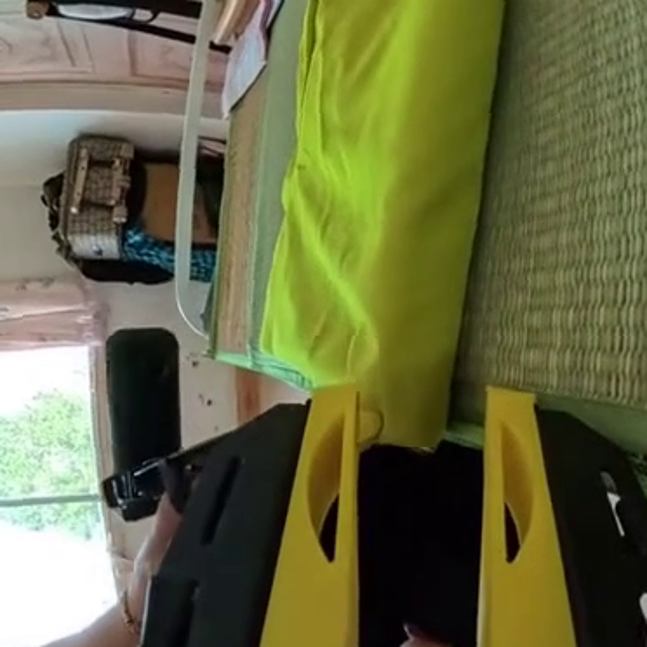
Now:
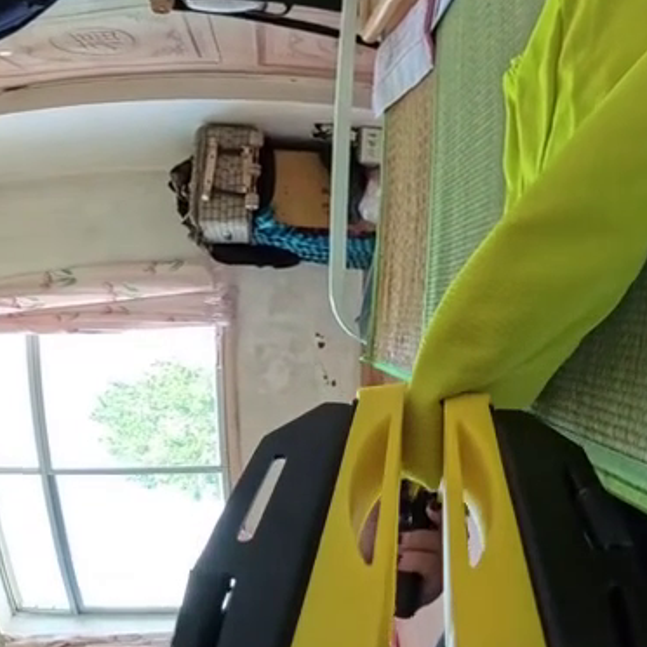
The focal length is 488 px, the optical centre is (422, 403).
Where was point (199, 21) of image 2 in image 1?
[72, 29]
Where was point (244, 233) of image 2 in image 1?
[114, 248]
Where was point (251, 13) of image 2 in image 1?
[119, 20]
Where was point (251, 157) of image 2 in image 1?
[121, 169]
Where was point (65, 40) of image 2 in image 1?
out of view
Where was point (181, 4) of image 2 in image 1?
[54, 10]
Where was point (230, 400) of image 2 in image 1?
[103, 424]
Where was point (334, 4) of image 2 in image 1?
[194, 11]
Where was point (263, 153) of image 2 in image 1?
[133, 166]
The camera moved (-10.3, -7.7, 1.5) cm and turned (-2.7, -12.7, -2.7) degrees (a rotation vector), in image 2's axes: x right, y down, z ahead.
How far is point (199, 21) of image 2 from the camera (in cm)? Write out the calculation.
Match in image 1: (72, 29)
Lens distortion: too large to triangulate
Depth: about 129.2 cm
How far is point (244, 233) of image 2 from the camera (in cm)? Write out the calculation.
Match in image 1: (114, 248)
Lens distortion: too large to triangulate
Depth: about 255.4 cm
